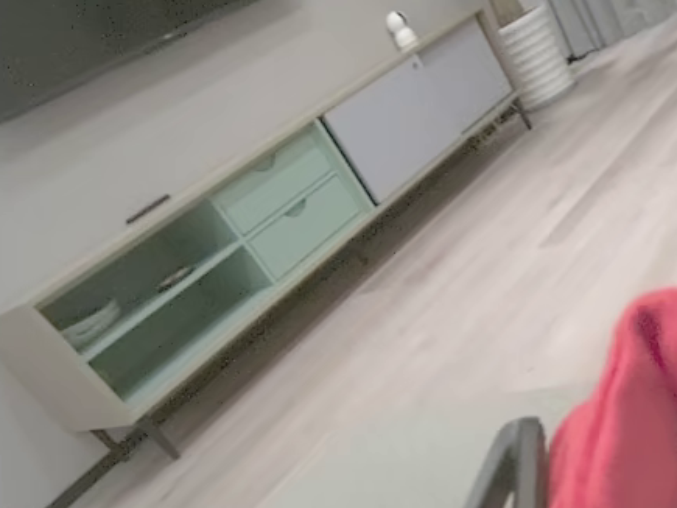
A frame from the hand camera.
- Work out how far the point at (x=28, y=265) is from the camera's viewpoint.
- roughly 7.6 feet
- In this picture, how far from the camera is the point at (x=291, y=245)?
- roughly 7.8 feet
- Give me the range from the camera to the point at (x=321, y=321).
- roughly 7.9 feet
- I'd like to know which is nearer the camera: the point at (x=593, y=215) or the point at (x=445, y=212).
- the point at (x=593, y=215)
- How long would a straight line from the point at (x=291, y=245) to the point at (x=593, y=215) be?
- roughly 3.0 feet
